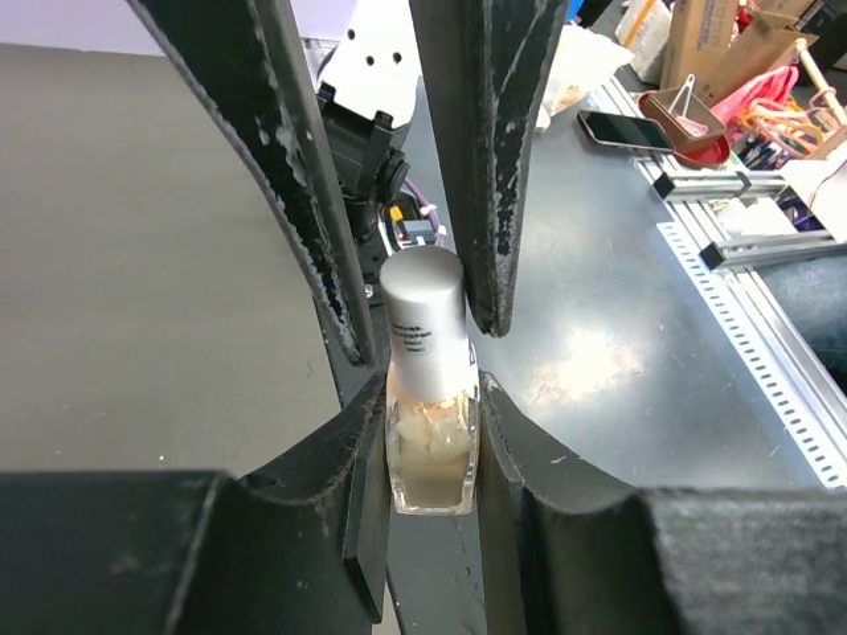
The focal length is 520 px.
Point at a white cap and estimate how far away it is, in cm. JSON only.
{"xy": [421, 278], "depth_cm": 9.2}
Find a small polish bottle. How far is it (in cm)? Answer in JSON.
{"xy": [433, 376], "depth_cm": 10.3}
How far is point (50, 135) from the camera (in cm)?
47.5
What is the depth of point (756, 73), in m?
2.140
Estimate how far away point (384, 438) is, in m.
0.109
